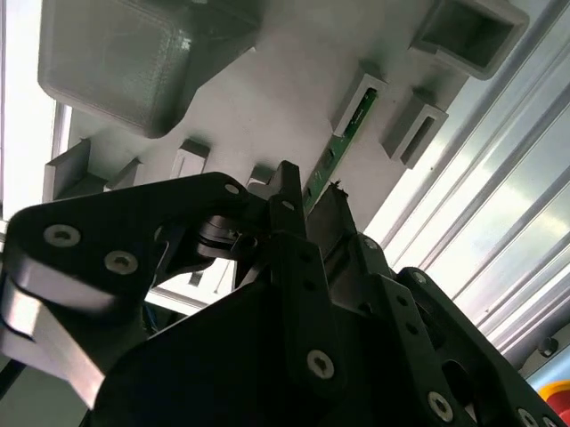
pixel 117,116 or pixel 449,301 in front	Pixel 117,116
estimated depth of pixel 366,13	183mm
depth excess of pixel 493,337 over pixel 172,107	236mm
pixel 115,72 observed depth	70mm
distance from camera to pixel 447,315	104mm
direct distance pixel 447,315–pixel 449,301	10mm
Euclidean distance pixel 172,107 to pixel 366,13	150mm
